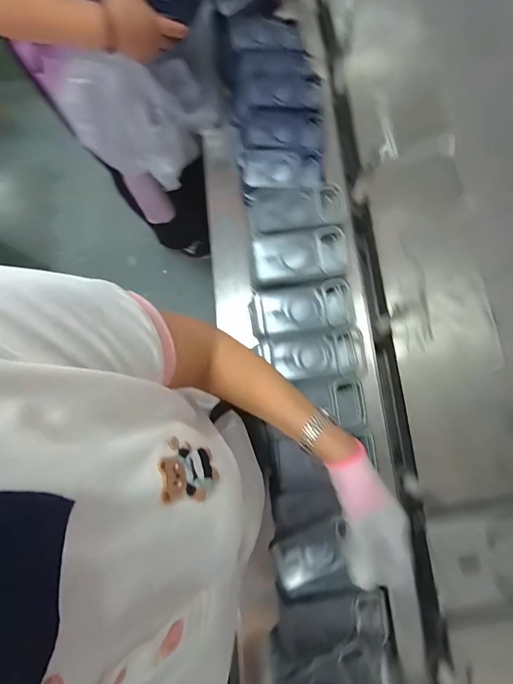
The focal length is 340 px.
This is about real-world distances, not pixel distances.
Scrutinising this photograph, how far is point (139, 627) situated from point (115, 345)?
15.2cm

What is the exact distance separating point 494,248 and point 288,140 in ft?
1.535

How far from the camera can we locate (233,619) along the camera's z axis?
257mm

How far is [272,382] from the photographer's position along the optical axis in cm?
38.1

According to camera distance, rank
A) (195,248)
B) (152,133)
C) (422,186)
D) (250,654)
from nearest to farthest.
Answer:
(422,186) → (152,133) → (250,654) → (195,248)

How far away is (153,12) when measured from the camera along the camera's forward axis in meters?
0.553

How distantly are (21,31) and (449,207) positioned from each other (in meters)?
0.801

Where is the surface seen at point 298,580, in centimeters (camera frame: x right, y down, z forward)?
(7.0, 36.2, 55.0)

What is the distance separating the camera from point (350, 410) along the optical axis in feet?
1.771

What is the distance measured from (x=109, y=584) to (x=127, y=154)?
76.6 centimetres

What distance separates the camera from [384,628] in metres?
0.528

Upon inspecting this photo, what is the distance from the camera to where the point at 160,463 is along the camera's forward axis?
0.229 meters

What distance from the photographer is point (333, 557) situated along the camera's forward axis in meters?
0.540

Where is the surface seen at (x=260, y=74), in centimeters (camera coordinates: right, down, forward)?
(1.0, -53.7, 64.2)

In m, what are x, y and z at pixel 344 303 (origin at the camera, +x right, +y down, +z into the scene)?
(0.149, -0.065, 0.546)

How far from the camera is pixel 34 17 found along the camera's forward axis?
20.52 inches

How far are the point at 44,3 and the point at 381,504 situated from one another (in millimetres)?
829

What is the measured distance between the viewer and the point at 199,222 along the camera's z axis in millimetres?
1363

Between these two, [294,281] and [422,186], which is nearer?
[294,281]

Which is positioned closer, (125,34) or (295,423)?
(295,423)

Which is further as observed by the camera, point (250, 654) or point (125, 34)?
point (250, 654)

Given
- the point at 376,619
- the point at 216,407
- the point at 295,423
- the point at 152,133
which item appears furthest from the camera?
the point at 152,133

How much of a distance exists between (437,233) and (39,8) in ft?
2.523
